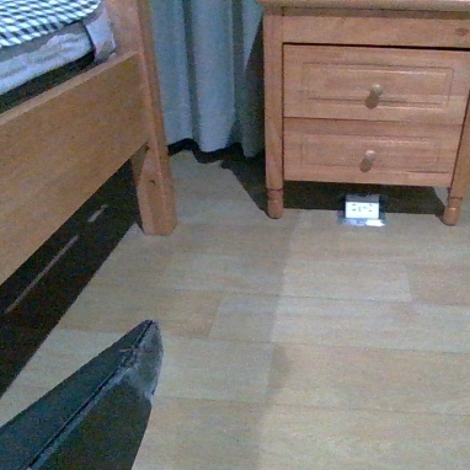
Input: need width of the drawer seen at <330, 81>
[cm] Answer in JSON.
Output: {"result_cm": 13.7}
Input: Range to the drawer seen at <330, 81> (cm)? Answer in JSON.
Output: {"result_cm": 97.1}
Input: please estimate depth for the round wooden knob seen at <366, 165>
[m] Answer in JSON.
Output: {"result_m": 1.051}
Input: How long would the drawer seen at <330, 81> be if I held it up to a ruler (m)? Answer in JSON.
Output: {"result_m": 0.362}
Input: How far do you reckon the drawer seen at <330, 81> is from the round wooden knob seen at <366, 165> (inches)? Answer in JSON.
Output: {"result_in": 7.5}
